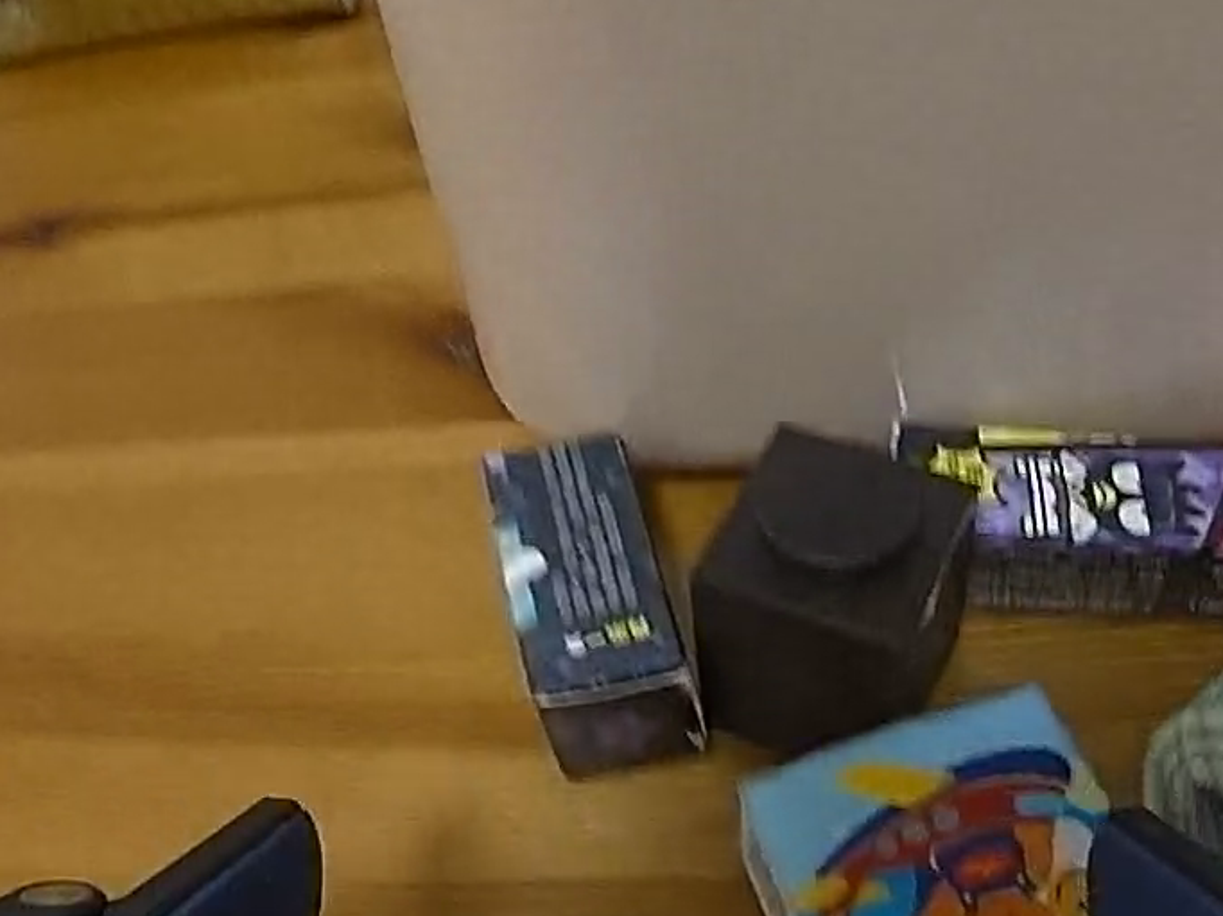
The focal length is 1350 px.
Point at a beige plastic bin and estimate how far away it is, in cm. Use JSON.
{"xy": [1103, 140], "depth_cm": 17.9}
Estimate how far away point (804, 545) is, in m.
0.18
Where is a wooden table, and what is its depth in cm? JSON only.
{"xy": [135, 553], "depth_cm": 24.5}
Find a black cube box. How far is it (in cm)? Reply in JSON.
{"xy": [831, 579], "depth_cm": 18.1}
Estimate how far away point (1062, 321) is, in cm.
20.9
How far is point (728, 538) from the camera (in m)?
0.19
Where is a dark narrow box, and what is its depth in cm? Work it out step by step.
Location: (592, 606)
Endpoints: (551, 443), (633, 768)
Apparent span = sqrt((633 - 551)^2 + (768 - 443)^2) = 335 px
Real span ≈ 5.5 cm
Distance = focal length * real span / apparent span = 1350 * 5.5 / 335 = 22.2 cm
